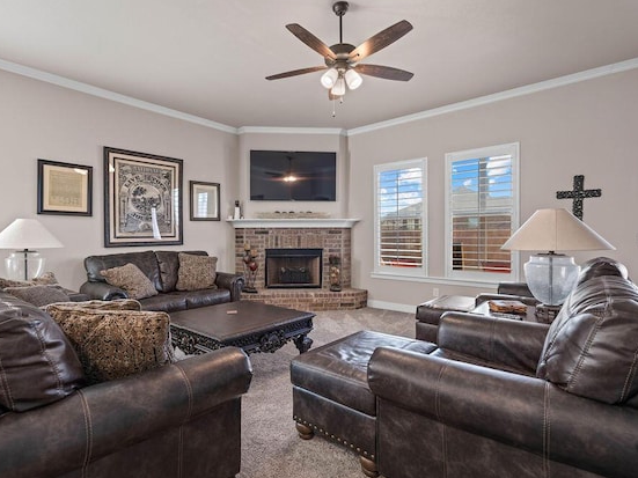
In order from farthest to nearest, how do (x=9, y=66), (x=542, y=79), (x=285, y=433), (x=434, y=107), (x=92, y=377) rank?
1. (x=434, y=107)
2. (x=542, y=79)
3. (x=9, y=66)
4. (x=285, y=433)
5. (x=92, y=377)

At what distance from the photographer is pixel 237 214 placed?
5.70 metres

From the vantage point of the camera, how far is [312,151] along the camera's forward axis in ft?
19.2

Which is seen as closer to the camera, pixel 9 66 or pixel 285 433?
pixel 285 433

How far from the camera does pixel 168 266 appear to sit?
14.8 ft

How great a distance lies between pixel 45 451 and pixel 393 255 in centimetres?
497

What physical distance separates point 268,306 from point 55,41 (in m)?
3.05

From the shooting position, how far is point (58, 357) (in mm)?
1090

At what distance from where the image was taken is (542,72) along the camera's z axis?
3.96 meters

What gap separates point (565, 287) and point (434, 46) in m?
2.33

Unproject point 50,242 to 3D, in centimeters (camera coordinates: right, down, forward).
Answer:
(-247, 3, 318)

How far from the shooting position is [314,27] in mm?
2988

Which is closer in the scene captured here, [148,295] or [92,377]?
[92,377]

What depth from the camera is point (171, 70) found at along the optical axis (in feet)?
12.1

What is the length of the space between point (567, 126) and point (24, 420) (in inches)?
201

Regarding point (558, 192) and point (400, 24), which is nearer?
point (400, 24)

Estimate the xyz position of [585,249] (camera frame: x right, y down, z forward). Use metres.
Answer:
(1.51, 0.06, 2.14)

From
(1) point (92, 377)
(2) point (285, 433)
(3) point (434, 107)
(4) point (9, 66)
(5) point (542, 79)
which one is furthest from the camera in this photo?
(3) point (434, 107)

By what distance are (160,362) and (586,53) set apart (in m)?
4.47

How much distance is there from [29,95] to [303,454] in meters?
4.32

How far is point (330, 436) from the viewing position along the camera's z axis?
1.92 m

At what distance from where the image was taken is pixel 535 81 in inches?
166

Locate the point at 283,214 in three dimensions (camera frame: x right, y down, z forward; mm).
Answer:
(-591, -392, 5778)
